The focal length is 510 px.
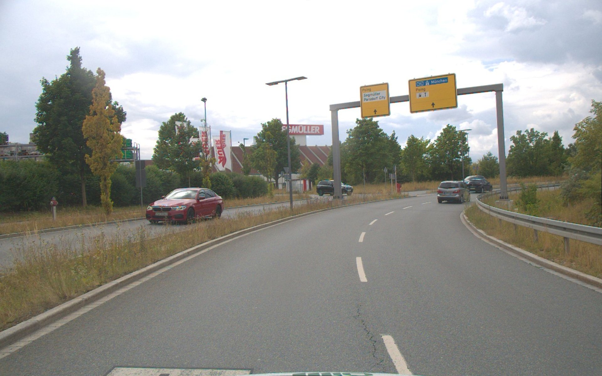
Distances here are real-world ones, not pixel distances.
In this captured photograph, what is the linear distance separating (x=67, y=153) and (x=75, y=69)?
5.37 m

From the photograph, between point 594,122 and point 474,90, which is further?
point 474,90

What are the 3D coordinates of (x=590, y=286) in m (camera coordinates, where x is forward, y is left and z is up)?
(8.16, -4.59, -1.55)

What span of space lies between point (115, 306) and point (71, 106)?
28.2 metres

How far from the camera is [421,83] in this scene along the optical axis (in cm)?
3260

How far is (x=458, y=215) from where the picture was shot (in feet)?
83.2

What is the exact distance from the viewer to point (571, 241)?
426 inches

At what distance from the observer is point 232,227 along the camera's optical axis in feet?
56.3

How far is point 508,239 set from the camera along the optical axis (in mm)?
13659

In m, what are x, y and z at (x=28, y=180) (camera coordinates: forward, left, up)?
(27.94, 15.29, 0.26)

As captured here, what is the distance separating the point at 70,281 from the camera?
22.2ft

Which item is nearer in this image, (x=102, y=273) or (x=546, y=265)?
(x=102, y=273)

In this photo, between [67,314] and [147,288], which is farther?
[147,288]

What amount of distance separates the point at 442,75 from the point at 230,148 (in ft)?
96.5

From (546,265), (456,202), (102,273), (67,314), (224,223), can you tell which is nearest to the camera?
(67,314)

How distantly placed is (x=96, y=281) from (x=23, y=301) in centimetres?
183

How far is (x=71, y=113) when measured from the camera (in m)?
31.0

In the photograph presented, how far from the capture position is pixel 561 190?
35.2 metres

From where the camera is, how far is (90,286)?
24.7 ft

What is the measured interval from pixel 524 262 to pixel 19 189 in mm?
26440

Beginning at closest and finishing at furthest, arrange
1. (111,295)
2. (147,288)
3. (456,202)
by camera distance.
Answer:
(111,295) → (147,288) → (456,202)

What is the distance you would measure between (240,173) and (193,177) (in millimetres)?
5863

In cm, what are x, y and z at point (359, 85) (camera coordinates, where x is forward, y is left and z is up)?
(3406, -361, 638)
